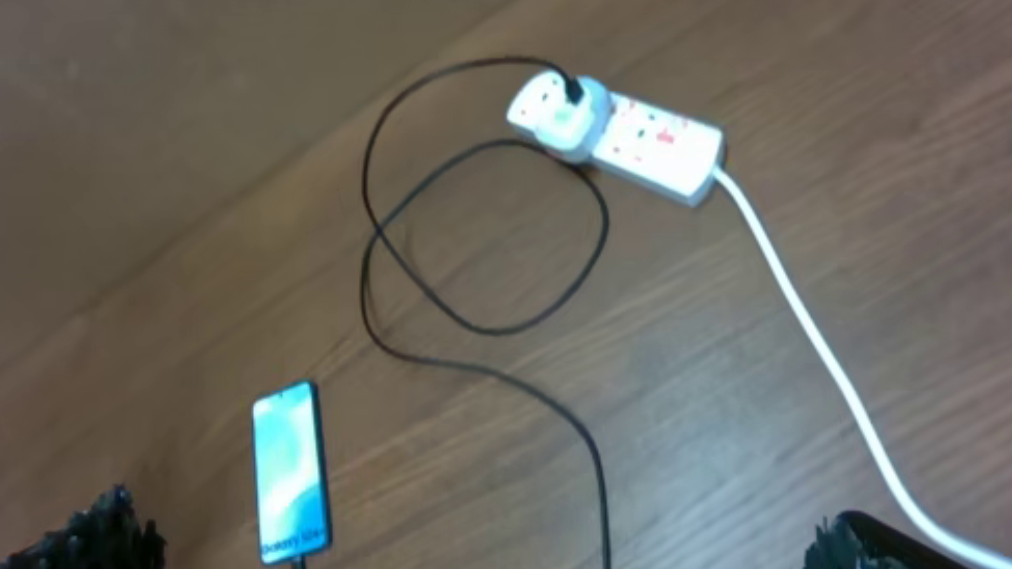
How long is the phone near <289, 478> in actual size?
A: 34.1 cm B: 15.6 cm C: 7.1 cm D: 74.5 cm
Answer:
B
